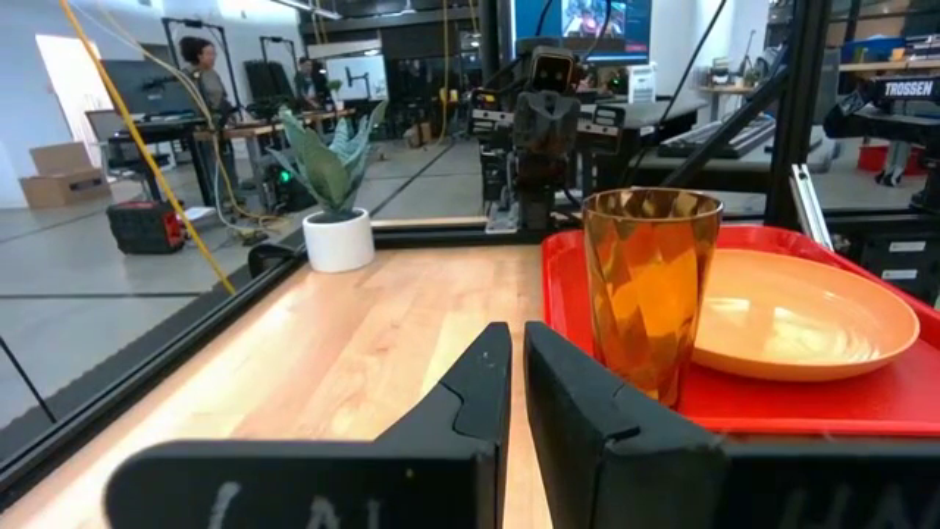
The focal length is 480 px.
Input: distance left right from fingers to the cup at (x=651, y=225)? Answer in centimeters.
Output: I'd say 9.7 centimeters right.
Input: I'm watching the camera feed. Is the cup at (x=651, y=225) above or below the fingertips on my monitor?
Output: In the image, the cup at (x=651, y=225) is above the fingertips.
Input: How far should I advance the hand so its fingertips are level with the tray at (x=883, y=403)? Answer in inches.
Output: I'd say 7.9 inches.
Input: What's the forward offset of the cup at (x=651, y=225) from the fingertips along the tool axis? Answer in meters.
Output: That'd be 0.184 meters.
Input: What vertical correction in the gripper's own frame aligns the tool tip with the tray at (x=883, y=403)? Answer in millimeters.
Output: Move the gripper 158 millimeters down.
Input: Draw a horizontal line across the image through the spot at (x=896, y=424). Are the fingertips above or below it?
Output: The fingertips appear above the spot at (x=896, y=424) in the image.
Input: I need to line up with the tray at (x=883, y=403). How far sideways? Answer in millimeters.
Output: Something like 294 millimeters right.
